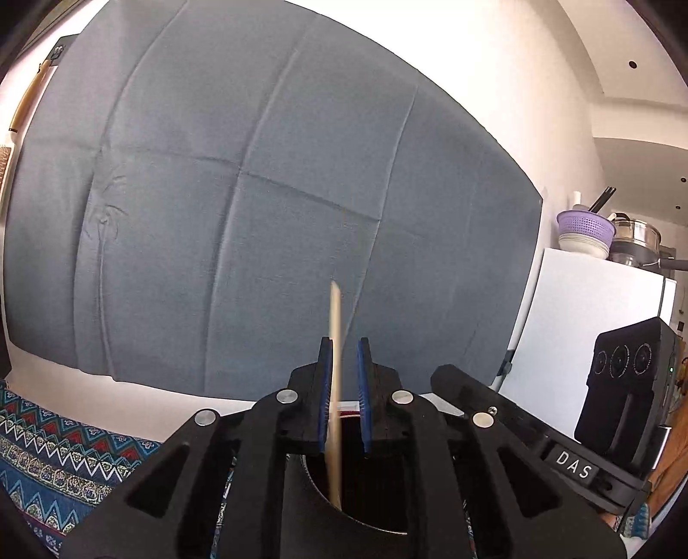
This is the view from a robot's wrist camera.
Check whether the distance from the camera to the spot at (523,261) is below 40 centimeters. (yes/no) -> no
